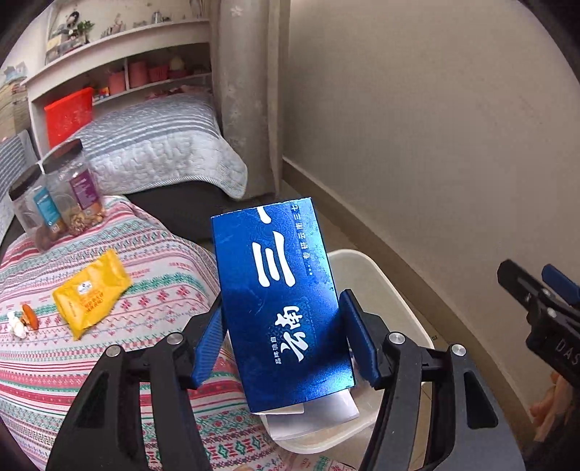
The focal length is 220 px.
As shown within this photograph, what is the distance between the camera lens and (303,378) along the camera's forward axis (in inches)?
3.55

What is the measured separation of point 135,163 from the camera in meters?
0.368

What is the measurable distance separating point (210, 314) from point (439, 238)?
21.45 inches

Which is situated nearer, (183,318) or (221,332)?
(221,332)

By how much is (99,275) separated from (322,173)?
2.332 feet

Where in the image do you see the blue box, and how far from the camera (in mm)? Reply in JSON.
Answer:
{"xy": [281, 301], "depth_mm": 102}

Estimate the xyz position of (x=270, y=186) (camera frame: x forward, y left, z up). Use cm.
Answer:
(75.9, 5.4, 18.3)

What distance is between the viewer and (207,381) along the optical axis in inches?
7.18

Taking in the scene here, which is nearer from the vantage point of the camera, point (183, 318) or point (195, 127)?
point (183, 318)

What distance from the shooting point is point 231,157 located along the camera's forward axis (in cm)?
47.6

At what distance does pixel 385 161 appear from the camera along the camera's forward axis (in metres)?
0.518

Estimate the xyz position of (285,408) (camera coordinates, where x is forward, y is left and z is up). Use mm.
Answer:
(92, 0, -88)

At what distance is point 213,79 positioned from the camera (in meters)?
0.544

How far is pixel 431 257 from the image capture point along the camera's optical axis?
0.487 meters

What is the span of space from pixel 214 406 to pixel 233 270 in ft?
0.543

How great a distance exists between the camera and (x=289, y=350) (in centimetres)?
9.4

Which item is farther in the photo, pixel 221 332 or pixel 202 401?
pixel 202 401

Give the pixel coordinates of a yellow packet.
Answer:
(91, 292)

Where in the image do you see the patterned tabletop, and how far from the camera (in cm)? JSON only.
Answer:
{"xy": [163, 275], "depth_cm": 26.6}

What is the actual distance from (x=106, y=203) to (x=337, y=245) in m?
0.656
